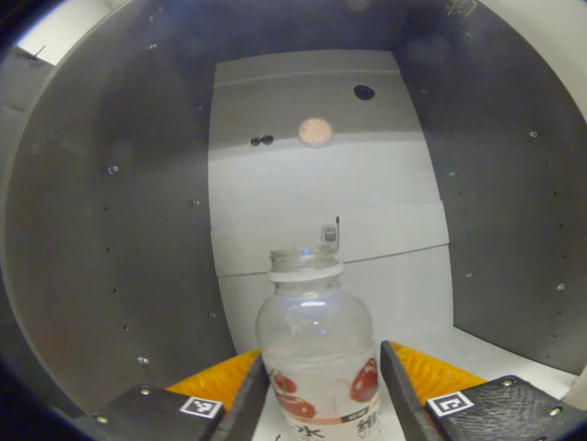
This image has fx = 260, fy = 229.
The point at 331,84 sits 37.6 cm from the camera.
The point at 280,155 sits 36.4 cm from the camera.
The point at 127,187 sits 17.0 cm from the camera.
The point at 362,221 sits 34.8 cm from the camera.
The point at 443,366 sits 9.0 cm from the camera.
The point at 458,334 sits 28.7 cm from the camera.
